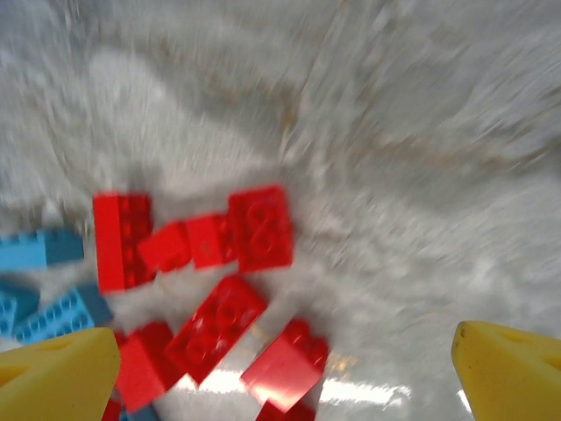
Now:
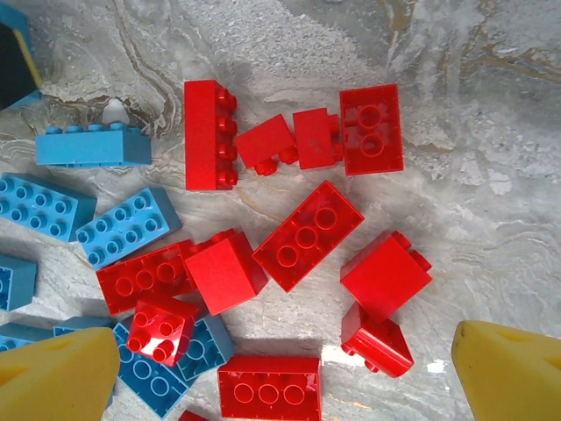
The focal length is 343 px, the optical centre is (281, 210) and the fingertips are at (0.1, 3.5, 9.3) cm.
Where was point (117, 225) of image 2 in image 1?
[49, 324]
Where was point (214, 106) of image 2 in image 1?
[118, 218]
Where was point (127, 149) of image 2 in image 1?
[52, 255]
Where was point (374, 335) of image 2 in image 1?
out of view
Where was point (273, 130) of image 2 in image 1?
[169, 237]
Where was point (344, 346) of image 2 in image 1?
out of view
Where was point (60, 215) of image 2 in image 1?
[3, 316]
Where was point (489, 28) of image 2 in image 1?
[369, 119]
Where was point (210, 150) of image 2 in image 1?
[118, 256]
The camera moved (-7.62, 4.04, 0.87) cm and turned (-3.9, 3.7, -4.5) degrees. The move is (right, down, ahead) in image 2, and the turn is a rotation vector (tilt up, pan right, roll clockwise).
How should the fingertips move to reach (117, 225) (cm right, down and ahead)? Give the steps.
Same point in image 1: (49, 324)
Lens distortion: small
With the camera's turn undone = (49, 324) rotated by (3.9, -3.7, 4.5) degrees = (12, 284)
Disparity in x = 12 - 117 = -105 px
Pixels from centre = 12 - 281 = -269 px
Depth = (focal length × move right - pixels from centre × move ahead) / disparity = (343 × (-7.62) - (-269) × 0.87) / (-105) = (-2613.66 - (-234.03)) / (-105) = -2379.63 / (-105) = 22.7 cm
Right of the camera = (x - centre x) × depth / focal length = (117 - 281) × 22.7 / 343 = -10.9 cm
Down from the camera = (y - centre y) × depth / focal length = (225 - 210) × 22.7 / 343 = 1.0 cm
From the fingertips = (right, down, depth) - fingertips = (-10.9, 1.0, 22.7) - (0.1, 3.5, 9.3) = (-11.0, -2.5, 13.4) cm
Between the fingers? no
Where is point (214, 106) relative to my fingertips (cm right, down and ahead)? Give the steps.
Same point in image 1: (118, 218)
Lens distortion: small
With the camera's turn undone = (118, 218) rotated by (3.9, -3.7, 4.5) degrees = (90, 180)
Disparity in x = 90 - 214 = -124 px
Pixels from centre = 90 - 281 = -191 px
Depth = (focal length × move right - pixels from centre × move ahead) / disparity = (343 × (-7.62) - (-191) × 0.87) / (-124) = (-2613.66 - (-166.17)) / (-124) = -2447.49 / (-124) = 19.7 cm
Right of the camera = (x - centre x) × depth / focal length = (214 - 281) × 19.7 / 343 = -3.8 cm
Down from the camera = (y - centre y) × depth / focal length = (106 - 210) × 19.7 / 343 = -6.0 cm
From the fingertips = (right, down, depth) - fingertips = (-3.8, -6.0, 19.7) - (0.1, 3.5, 9.3) = (-3.9, -9.5, 10.4) cm
Between the fingers? no
